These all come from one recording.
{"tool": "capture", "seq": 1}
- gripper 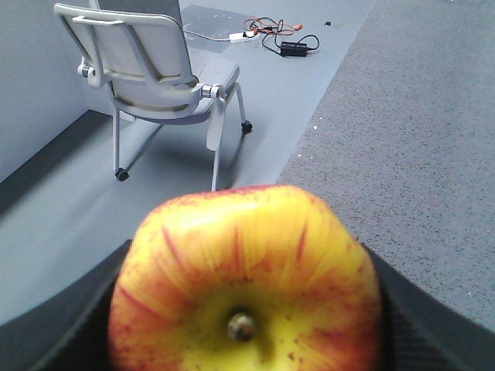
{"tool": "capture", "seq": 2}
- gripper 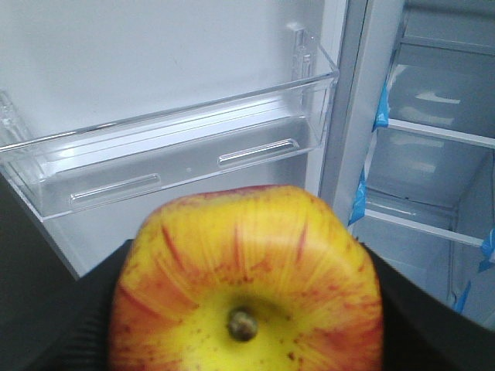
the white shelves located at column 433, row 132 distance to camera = 0.6 metres.
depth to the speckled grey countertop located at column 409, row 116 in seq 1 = 0.8 metres.
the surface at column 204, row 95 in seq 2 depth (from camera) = 0.4 metres.
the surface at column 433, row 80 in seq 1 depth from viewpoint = 0.9 metres.
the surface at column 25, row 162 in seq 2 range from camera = 0.3 metres.
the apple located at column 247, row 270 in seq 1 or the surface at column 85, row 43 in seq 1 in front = The apple located at column 247, row 270 in seq 1.
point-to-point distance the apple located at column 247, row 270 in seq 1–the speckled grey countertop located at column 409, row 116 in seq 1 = 0.8 metres.
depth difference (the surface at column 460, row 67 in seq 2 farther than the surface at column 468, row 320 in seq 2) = 0.8 metres.
